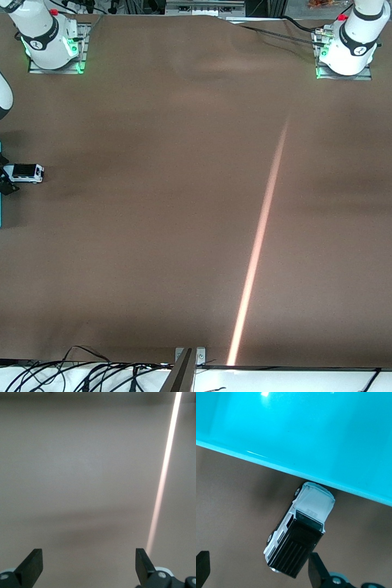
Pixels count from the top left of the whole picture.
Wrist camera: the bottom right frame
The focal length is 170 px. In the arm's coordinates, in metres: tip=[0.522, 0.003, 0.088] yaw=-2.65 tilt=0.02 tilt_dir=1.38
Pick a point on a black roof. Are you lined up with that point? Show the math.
Black roof: at (300, 536)
Going straight down, the gripper lands at: (264, 525)
Error right in the image ≈ 0.046 m
Error up in the image ≈ 0.003 m
Image right, in the arm's axes = (cos(yaw), sin(yaw)) = (cos(-2.65), sin(-2.65)) = (-0.882, -0.472)
Image up, in the arm's axes = (-sin(yaw), cos(yaw)) = (0.472, -0.882)
Move = error right * image right + error up * image up = 0.046 * (-0.882, -0.472) + 0.003 * (0.472, -0.882) = (-0.039, -0.024) m
Goal = tip + move = (0.522, 0.003) + (-0.039, -0.024) = (0.483, -0.021) m
Distance to move = sqrt((-0.039)^2 + (-0.024)^2) = 0.046 m
Lined up (within 0.02 m)? 0.046 >= 0.02, so no
